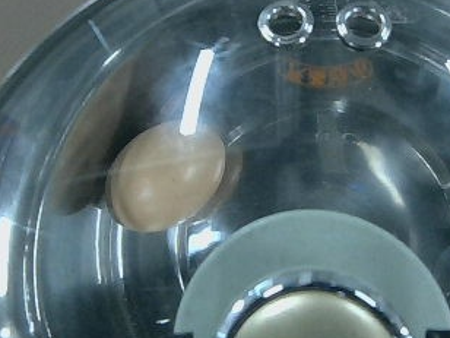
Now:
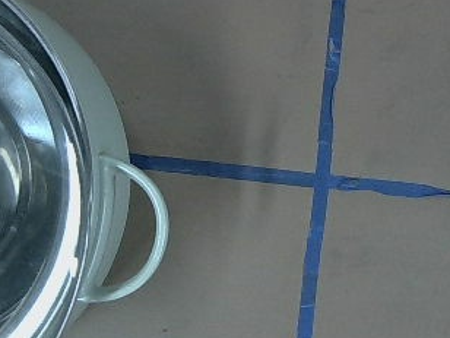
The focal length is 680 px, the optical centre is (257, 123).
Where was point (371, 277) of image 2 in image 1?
out of view
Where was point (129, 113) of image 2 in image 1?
out of view
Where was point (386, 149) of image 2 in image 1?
out of view
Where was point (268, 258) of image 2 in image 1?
out of view
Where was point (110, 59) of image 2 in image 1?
out of view
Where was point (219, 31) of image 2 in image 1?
out of view
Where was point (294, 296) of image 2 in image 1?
out of view
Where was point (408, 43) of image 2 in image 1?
out of view
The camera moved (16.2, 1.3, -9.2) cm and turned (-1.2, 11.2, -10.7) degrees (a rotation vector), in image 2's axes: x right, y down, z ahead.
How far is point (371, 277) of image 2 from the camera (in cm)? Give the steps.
Match in image 1: out of view, so can't triangulate
Depth ≈ 46.1 cm
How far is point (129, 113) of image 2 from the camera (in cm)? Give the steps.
Match in image 1: out of view, so can't triangulate
Depth ≈ 45.8 cm
